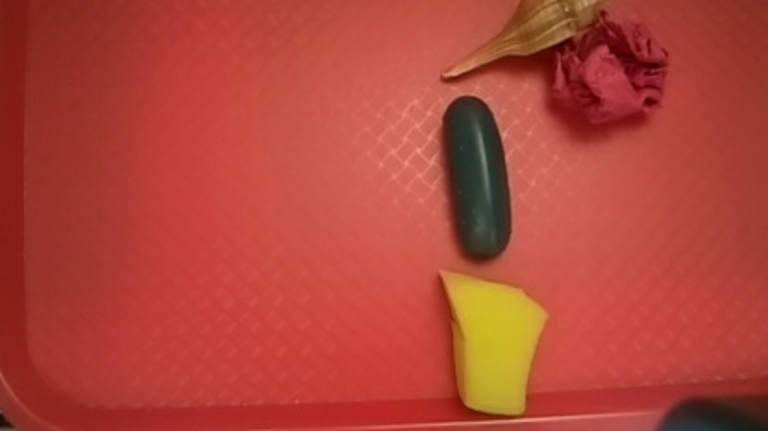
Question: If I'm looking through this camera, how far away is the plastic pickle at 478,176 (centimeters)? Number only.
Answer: 26.1

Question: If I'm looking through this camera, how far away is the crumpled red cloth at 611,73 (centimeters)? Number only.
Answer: 24.7

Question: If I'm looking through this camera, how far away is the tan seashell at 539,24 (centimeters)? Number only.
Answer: 25.7

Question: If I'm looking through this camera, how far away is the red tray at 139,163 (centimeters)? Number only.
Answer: 27.4

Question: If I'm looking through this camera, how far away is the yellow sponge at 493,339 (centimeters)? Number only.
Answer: 24.6

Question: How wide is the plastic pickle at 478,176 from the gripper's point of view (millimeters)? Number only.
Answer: 26

